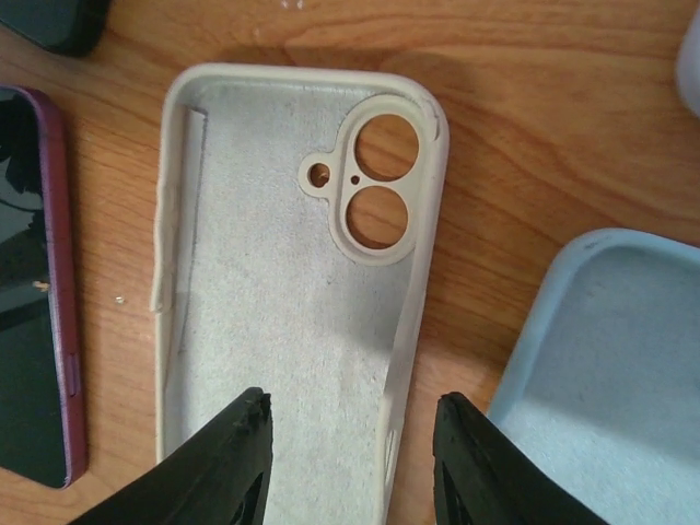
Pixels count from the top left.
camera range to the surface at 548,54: 94mm
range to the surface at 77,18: 121mm
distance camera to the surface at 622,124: 92mm
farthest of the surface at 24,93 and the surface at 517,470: The surface at 24,93
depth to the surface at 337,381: 123mm
